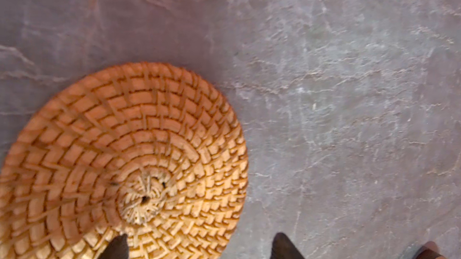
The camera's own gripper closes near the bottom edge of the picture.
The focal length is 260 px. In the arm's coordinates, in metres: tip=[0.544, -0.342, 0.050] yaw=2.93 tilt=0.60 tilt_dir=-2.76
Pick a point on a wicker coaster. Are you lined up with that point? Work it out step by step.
Wicker coaster: pixel (119, 187)
Going straight down, the gripper lands at: (167, 213)
Error right in the picture ≈ -0.020 m
Error up in the picture ≈ 0.016 m
Picture right, in the arm's axes = (cos(yaw), sin(yaw)) = (cos(2.93), sin(2.93)) = (-0.978, 0.210)
Picture up, in the arm's axes = (-sin(yaw), cos(yaw)) = (-0.210, -0.978)
Move = error right · picture right + error up · picture up = -0.020 · (-0.978, 0.210) + 0.016 · (-0.210, -0.978) = (0.016, -0.020) m
Goal = tip + move = (0.544, -0.342) + (0.016, -0.020) = (0.560, -0.362) m
Length of the move = √(0.016² + (-0.020)²) = 0.026 m
Lined up (within 0.02 m)? 0.026 ≥ 0.02, so no
